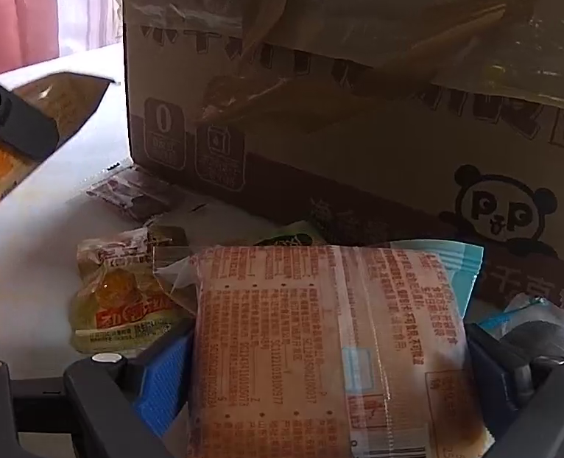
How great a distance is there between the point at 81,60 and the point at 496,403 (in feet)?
2.039

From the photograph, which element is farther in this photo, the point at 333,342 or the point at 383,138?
the point at 383,138

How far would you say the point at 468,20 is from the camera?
0.194m

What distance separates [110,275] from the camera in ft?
0.815

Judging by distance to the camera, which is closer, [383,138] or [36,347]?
[36,347]

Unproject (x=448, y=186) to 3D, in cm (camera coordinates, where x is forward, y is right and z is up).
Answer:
(23.3, 7.3, 1.8)

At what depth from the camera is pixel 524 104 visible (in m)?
0.198

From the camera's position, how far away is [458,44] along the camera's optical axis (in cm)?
19.8

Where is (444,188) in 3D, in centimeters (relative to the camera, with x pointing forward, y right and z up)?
(23.5, 7.1, 1.8)

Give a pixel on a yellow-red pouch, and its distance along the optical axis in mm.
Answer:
[125,301], 237 mm

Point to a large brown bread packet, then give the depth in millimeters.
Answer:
(331, 361), 119 millimeters

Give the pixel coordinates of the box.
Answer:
(404, 6)

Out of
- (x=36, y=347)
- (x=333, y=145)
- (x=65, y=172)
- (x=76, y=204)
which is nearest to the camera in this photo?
(x=36, y=347)

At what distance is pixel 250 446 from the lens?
4.24 inches

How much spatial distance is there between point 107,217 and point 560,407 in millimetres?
273

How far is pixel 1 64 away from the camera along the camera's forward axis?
0.596 metres

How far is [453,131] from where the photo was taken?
0.221 metres

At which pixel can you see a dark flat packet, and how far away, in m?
(138, 194), 0.329 m

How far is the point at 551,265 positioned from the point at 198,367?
16.9cm

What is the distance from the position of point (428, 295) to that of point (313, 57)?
0.144 metres

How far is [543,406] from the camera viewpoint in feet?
0.245
